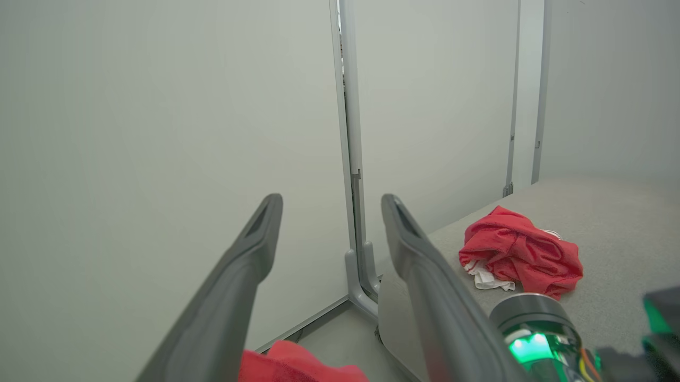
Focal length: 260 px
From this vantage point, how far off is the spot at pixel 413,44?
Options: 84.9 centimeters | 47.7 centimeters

84.9 centimeters

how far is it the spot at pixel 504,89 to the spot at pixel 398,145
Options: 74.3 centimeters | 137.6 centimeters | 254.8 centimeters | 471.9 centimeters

74.3 centimeters

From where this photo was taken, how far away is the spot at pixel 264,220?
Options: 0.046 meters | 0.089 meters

0.089 meters

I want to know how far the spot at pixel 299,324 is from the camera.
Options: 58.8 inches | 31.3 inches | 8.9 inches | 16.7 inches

31.3 inches

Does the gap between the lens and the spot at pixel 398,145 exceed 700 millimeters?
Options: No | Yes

Yes

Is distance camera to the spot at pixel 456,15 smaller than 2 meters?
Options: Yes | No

Yes

